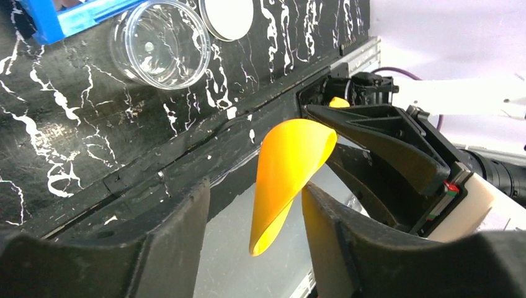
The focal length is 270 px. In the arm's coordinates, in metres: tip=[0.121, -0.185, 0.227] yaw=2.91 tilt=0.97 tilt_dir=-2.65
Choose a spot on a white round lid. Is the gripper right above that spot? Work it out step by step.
White round lid: at (227, 15)
Going straight down, the gripper lands at: (253, 183)
Offset right in the image ~ 0.160 m (measured in the arm's xy plane; from this camera angle, the point appears left of the landing spot)
Offset up in the image ~ 0.128 m
Image right, in the arm's axes = (cos(yaw), sin(yaw)) = (cos(2.91), sin(2.91)) = (-0.973, 0.230)
Image up, in the arm's axes = (-sin(yaw), cos(yaw)) = (-0.230, -0.973)
Move = offset right * image right + offset up * image up = 0.160 * (-0.973, 0.230) + 0.128 * (-0.230, -0.973) = (-0.185, -0.088) m
Target = tip + move = (0.121, -0.185) + (-0.185, -0.088) = (-0.064, -0.273) m
Distance to move = sqrt((-0.185)**2 + (-0.088)**2) = 0.205 m
Lined up (within 0.02 m)? 0.205 >= 0.02, so no
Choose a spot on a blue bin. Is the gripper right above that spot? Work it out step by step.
Blue bin: at (57, 24)
Going straight down, the gripper lands at: (253, 183)
Offset right in the image ~ -0.046 m
Offset up in the image ~ 0.090 m
Image right, in the arm's axes = (cos(yaw), sin(yaw)) = (cos(2.91), sin(2.91)) = (-0.973, 0.230)
Image up, in the arm's axes = (-sin(yaw), cos(yaw)) = (-0.230, -0.973)
Move = offset right * image right + offset up * image up = -0.046 * (-0.973, 0.230) + 0.090 * (-0.230, -0.973) = (0.024, -0.098) m
Target = tip + move = (0.121, -0.185) + (0.024, -0.098) = (0.145, -0.283) m
Distance to move = sqrt(0.024**2 + (-0.098)**2) = 0.101 m
Lined up (within 0.02 m)? 0.101 >= 0.02, so no
